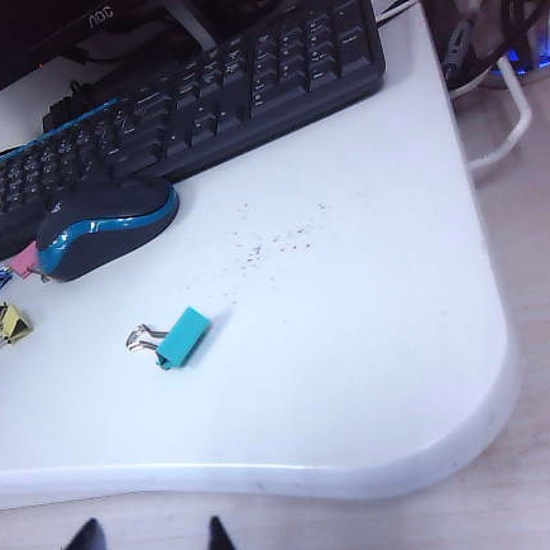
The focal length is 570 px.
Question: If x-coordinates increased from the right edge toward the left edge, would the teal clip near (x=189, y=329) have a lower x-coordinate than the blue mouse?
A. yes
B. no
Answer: A. yes

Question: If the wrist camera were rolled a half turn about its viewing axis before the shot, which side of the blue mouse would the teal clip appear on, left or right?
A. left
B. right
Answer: A. left

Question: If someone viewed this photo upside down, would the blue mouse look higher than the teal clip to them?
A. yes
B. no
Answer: B. no

